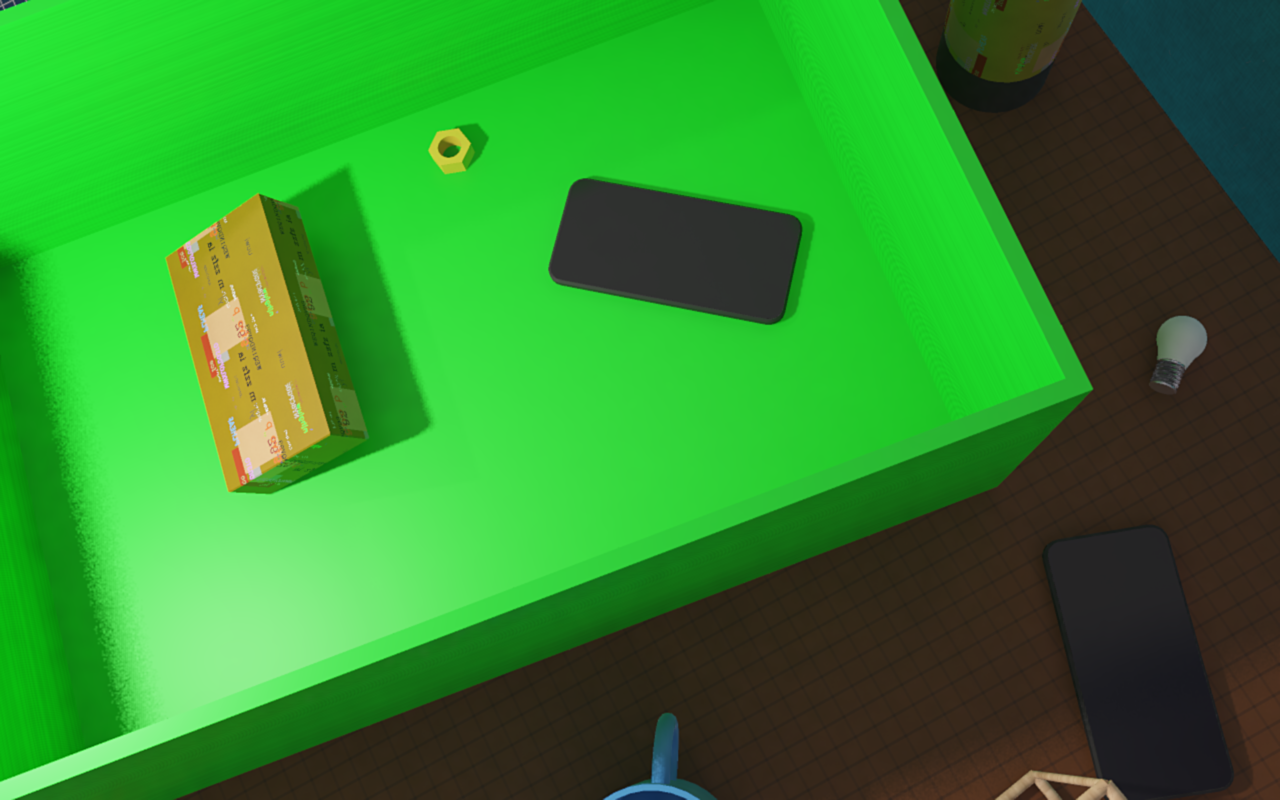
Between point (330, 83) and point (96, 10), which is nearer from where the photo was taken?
point (96, 10)

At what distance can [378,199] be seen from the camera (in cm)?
83.9

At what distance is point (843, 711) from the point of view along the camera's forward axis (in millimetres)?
723

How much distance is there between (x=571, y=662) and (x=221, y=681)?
222 mm

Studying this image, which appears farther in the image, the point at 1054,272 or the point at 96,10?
the point at 1054,272

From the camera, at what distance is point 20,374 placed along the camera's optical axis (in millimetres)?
827

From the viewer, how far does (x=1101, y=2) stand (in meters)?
1.039

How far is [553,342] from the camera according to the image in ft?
2.621

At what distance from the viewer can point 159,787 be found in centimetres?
66.9

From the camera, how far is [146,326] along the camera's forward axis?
2.718ft

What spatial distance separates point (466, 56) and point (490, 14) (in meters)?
0.042

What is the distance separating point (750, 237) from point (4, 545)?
1.677ft

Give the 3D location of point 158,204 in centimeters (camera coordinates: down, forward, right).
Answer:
(-13.8, 84.7, -33.9)

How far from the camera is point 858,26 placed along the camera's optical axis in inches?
25.54

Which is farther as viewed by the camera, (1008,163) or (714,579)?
(1008,163)

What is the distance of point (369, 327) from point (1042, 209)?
456 millimetres

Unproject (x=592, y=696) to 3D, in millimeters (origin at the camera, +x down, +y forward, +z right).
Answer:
(182, 738, -29)
